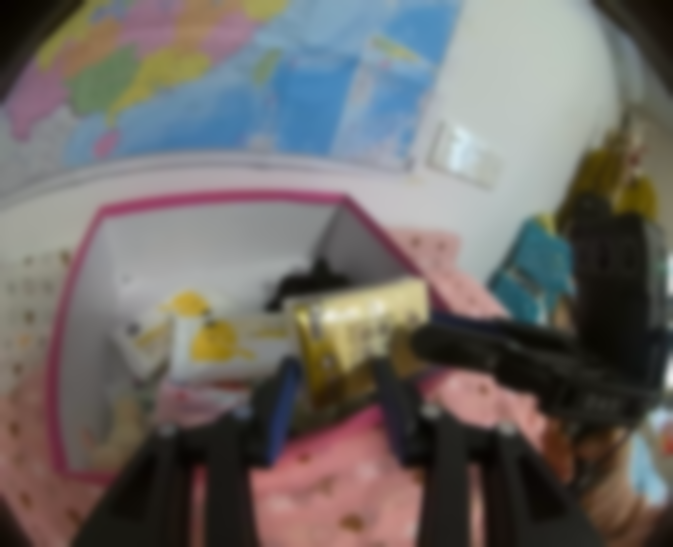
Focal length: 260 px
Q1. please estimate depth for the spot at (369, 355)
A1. about 0.118 m

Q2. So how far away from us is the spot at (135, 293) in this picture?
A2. about 0.211 m

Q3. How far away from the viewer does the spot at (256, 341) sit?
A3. about 0.182 m

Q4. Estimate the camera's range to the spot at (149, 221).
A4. about 0.192 m

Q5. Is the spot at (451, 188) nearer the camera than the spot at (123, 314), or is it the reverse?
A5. the spot at (123, 314)

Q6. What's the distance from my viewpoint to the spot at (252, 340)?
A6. about 0.180 m

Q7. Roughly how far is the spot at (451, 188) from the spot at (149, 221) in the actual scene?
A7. about 0.448 m

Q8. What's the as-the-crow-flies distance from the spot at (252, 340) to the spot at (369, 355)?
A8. about 0.099 m

